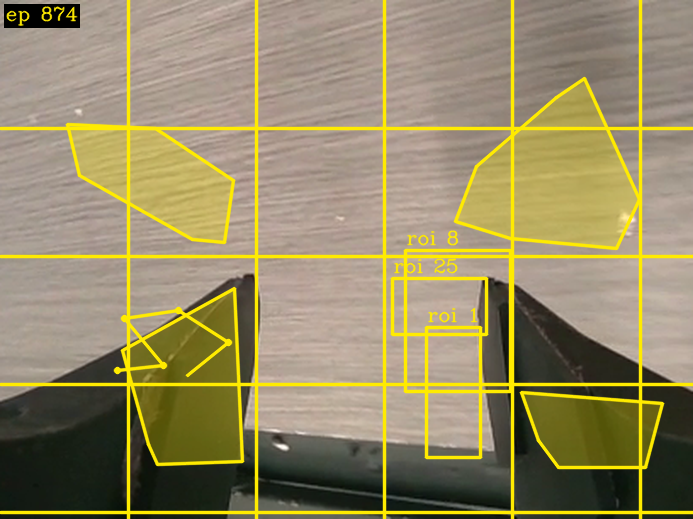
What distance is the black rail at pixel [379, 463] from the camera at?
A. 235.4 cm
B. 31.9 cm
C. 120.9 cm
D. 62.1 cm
B. 31.9 cm
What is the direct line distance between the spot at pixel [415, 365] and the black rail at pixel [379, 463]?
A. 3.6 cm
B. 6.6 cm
B. 6.6 cm
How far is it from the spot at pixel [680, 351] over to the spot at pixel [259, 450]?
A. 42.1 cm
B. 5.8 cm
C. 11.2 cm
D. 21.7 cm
D. 21.7 cm
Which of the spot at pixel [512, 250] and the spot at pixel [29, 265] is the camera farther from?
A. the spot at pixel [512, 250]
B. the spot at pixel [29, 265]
B. the spot at pixel [29, 265]
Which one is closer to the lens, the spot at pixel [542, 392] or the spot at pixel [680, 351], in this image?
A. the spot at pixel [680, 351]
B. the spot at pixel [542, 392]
B. the spot at pixel [542, 392]
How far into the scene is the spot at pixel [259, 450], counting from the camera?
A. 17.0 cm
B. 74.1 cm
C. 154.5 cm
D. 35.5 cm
D. 35.5 cm
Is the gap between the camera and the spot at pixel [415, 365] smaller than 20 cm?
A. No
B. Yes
A. No
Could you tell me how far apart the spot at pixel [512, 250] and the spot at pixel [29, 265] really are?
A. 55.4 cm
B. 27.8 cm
B. 27.8 cm
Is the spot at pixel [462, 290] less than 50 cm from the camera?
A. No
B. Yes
B. Yes
